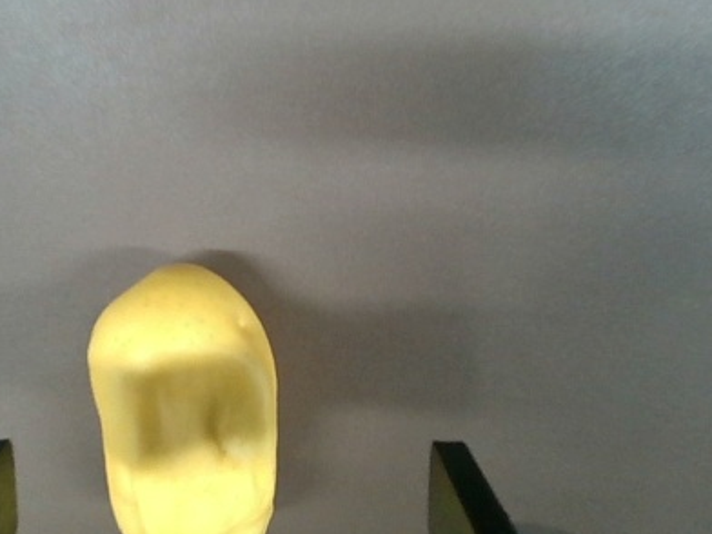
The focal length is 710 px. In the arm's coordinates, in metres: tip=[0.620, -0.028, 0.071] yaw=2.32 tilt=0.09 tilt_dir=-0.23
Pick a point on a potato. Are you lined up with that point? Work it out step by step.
Potato: pixel (184, 418)
Where the gripper would land: (233, 448)
Offset right in the image ~ -0.012 m
Offset up in the image ~ 0.009 m
Image right, in the arm's axes = (cos(yaw), sin(yaw)) = (cos(2.32), sin(2.32)) = (-0.681, 0.732)
Image up, in the arm's axes = (-sin(yaw), cos(yaw)) = (-0.732, -0.681)
Move = offset right * image right + offset up * image up = -0.012 * (-0.681, 0.732) + 0.009 * (-0.732, -0.681) = (0.002, -0.015) m
New position = tip + move = (0.620, -0.028) + (0.002, -0.015) = (0.622, -0.043) m
Distance to move = sqrt(0.002**2 + (-0.015)**2) = 0.015 m
Lined up (within 0.02 m)? 0.015 < 0.02, so yes
